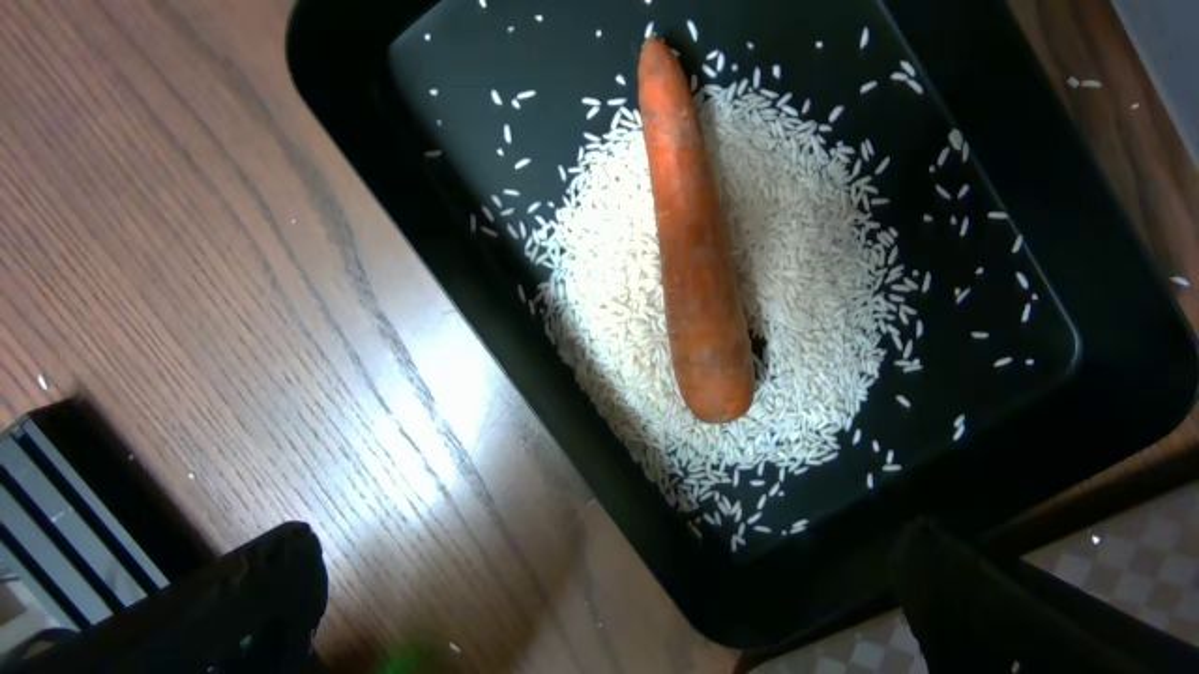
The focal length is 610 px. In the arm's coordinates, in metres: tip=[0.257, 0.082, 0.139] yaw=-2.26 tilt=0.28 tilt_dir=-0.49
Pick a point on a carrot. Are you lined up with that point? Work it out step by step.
Carrot: at (705, 317)
Where the gripper would land: (622, 355)
Error right in the picture ≈ 0.030 m
Error up in the picture ≈ 0.019 m
Picture right, in the arm's axes = (cos(yaw), sin(yaw)) = (cos(-2.26), sin(-2.26)) = (-0.636, -0.772)
Picture up, in the arm's axes = (-sin(yaw), cos(yaw)) = (0.772, -0.636)
Move = error right × picture right + error up × picture up = 0.030 × (-0.636, -0.772) + 0.019 × (0.772, -0.636) = (-0.004, -0.035) m
Goal = tip + move = (0.257, 0.082) + (-0.004, -0.035) = (0.253, 0.047) m
Length of the move = √((-0.004)² + (-0.035)²) = 0.035 m
Lined up (within 0.02 m)? 0.035 ≥ 0.02, so no
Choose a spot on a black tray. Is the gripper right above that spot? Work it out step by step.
Black tray: at (1063, 420)
Where the gripper would land: (622, 355)
Error right in the picture ≈ 0.162 m
Error up in the picture ≈ -0.018 m
Picture right, in the arm's axes = (cos(yaw), sin(yaw)) = (cos(-2.26), sin(-2.26)) = (-0.636, -0.772)
Picture up, in the arm's axes = (-sin(yaw), cos(yaw)) = (0.772, -0.636)
Move = error right × picture right + error up × picture up = 0.162 × (-0.636, -0.772) + (-0.018) × (0.772, -0.636) = (-0.117, -0.114) m
Goal = tip + move = (0.257, 0.082) + (-0.117, -0.114) = (0.140, -0.032) m
Length of the move = √((-0.117)² + (-0.114)²) = 0.163 m
Lined up (within 0.02 m)? 0.163 ≥ 0.02, so no
